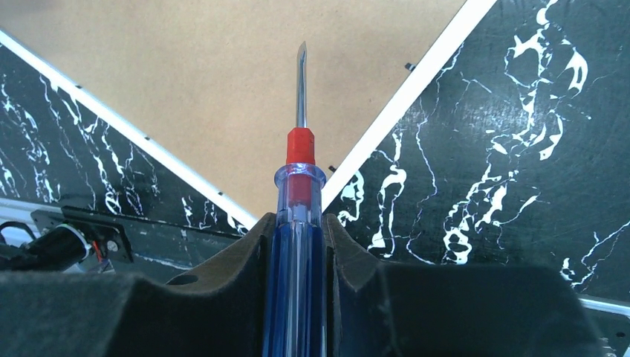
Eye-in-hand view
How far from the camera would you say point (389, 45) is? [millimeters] approximately 243 mm
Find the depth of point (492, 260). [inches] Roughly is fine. approximately 12 in
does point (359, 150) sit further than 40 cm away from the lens nope
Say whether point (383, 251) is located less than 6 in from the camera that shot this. nope
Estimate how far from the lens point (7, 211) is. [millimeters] approximately 567 mm
